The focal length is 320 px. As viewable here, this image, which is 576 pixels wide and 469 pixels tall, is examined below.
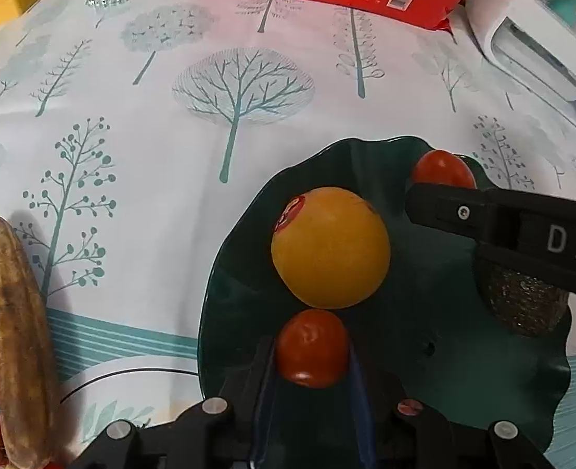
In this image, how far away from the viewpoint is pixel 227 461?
0.060 meters

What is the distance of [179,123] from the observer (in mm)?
193

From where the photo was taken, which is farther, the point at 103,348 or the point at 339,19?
the point at 339,19

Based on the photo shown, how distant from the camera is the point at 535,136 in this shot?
261mm

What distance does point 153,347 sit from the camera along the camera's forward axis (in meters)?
0.146

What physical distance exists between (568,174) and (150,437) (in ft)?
1.380

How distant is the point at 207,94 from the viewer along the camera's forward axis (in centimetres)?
20.4

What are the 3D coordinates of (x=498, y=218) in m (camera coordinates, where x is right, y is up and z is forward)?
(0.049, 0.005, 0.063)

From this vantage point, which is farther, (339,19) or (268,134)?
(339,19)

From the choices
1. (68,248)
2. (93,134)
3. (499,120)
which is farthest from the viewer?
(499,120)

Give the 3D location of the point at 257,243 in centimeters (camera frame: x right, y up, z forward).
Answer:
(-1.4, -0.4, 14.9)

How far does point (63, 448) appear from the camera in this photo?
4.51 inches

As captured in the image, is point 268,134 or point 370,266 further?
point 268,134

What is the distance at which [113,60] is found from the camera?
20.7 centimetres

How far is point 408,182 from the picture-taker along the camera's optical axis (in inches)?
7.19

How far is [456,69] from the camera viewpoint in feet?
0.883

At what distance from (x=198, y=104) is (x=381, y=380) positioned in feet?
0.645

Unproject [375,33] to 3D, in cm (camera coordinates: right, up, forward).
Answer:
(8.3, 20.3, 26.5)

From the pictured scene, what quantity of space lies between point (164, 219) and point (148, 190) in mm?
22

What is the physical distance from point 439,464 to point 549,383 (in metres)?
0.183

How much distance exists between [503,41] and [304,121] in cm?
29.3

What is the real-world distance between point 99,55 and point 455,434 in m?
0.327

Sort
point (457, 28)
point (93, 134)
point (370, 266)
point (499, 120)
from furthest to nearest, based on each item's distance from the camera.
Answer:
point (457, 28)
point (499, 120)
point (93, 134)
point (370, 266)
